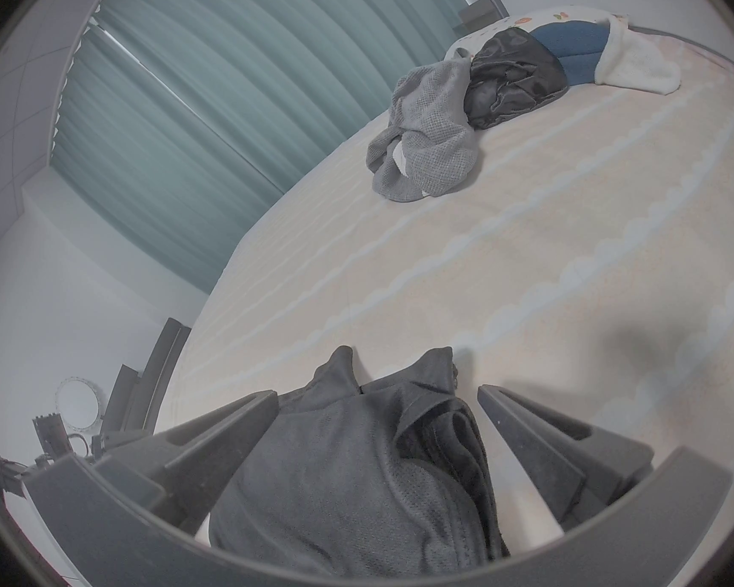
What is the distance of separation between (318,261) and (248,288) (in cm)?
29.7

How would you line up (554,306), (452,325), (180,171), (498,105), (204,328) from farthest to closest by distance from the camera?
(180,171)
(204,328)
(498,105)
(452,325)
(554,306)

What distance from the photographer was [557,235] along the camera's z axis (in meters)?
0.117

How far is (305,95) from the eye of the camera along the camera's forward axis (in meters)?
0.975

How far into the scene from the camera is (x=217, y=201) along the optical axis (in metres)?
1.435

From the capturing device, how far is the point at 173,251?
1.729m

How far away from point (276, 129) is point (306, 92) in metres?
0.293

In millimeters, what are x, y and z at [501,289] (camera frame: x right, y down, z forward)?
(87, -2, 129)

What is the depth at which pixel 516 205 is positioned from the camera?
0.493 feet

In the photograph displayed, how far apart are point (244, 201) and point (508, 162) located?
176.2 centimetres

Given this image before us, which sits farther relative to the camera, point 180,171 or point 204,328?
point 180,171

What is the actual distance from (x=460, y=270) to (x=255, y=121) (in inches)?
61.87

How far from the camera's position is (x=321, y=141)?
119.7 centimetres

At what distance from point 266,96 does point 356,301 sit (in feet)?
4.903

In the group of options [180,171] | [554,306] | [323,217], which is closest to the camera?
[554,306]

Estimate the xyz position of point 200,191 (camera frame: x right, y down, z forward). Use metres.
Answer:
(-1.285, -0.762, 1.347)

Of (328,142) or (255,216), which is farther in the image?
(255,216)

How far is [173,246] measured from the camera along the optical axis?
66.59 inches

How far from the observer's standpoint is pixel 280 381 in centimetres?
22.9

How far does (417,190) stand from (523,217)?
131 mm

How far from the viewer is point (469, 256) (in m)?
0.158

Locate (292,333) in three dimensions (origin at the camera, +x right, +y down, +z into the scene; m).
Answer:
(-0.092, 0.049, 0.264)

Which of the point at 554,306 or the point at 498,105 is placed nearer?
the point at 554,306
